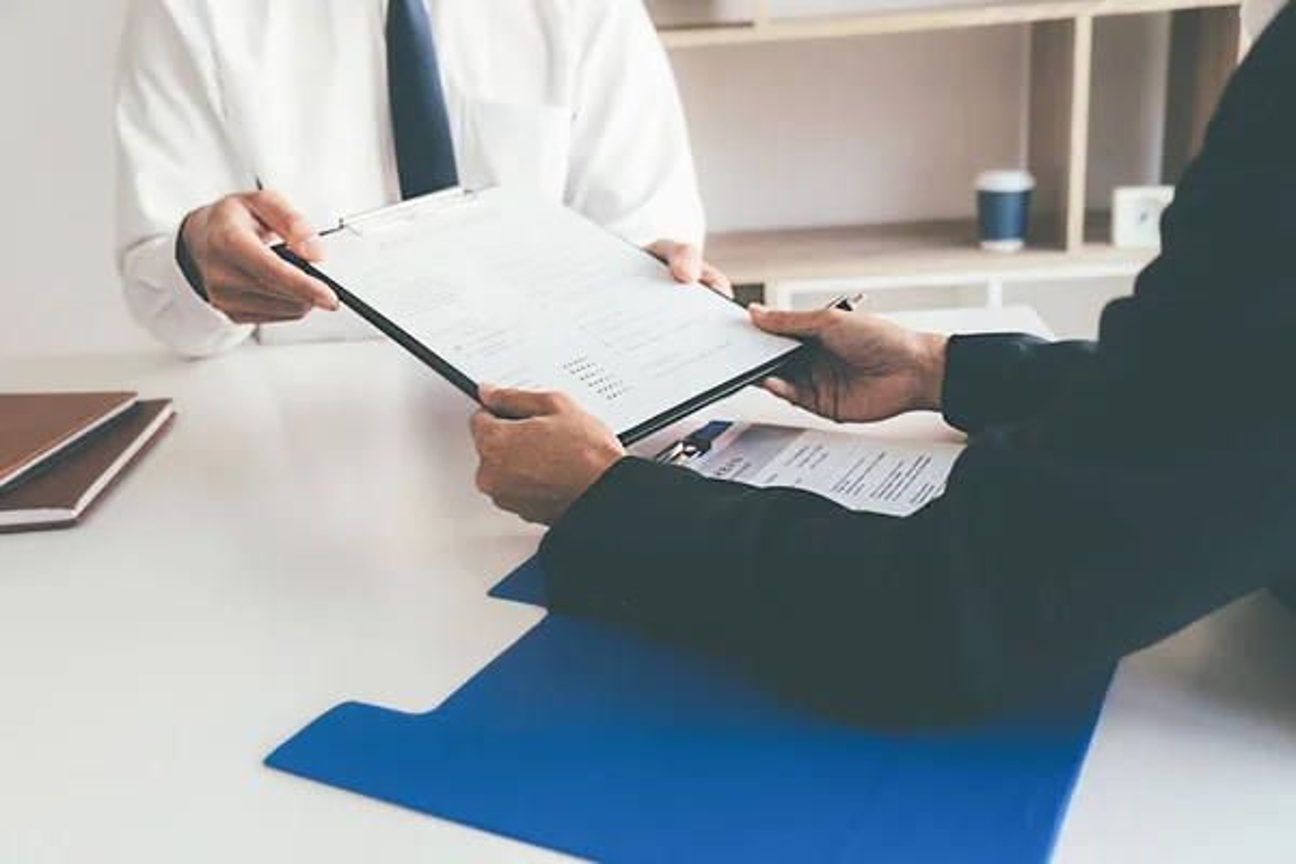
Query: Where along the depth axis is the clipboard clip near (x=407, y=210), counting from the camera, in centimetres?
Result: 132
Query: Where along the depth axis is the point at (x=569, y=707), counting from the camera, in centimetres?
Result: 97
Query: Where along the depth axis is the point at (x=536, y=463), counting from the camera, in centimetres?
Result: 109
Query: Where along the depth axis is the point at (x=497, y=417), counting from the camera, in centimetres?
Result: 113
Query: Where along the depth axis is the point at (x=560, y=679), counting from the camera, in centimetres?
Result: 100
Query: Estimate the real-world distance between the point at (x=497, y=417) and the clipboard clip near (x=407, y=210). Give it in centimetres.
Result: 25
